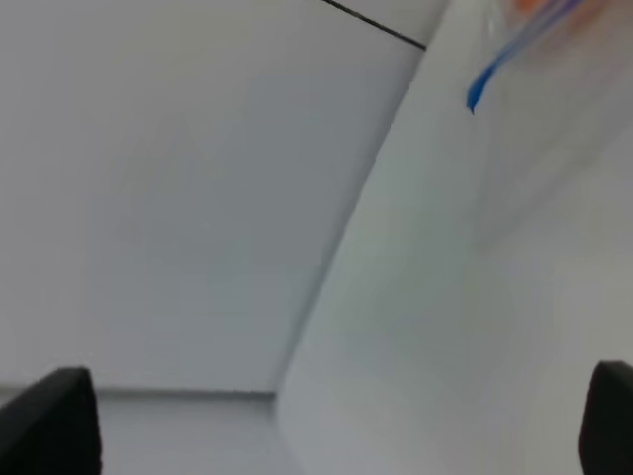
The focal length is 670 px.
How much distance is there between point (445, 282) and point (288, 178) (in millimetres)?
173

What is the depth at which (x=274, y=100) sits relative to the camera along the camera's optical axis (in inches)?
21.68

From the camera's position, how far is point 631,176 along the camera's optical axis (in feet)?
1.293

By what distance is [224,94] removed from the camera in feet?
1.733

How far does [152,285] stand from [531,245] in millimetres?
319

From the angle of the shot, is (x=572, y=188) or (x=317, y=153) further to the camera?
(x=317, y=153)

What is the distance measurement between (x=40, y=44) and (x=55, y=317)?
0.220 metres

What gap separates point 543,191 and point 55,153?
0.344 metres

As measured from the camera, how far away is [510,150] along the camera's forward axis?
1.567ft

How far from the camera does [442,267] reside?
517mm

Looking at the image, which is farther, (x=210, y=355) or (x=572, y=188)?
(x=210, y=355)

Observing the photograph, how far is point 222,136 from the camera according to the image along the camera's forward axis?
1.788 feet

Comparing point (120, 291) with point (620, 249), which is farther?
point (120, 291)

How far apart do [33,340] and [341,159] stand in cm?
30.3

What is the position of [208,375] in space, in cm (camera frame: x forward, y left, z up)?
(65.7, 10.6, -13.6)

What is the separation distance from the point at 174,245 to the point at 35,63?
182 millimetres

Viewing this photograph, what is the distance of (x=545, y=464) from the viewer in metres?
0.412

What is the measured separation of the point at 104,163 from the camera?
1.673ft

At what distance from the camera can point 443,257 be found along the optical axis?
51.8 cm

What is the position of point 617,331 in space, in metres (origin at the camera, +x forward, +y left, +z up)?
(0.387, -0.173, -0.054)

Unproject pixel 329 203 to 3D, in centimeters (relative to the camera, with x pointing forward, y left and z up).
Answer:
(62.6, -1.2, 3.1)
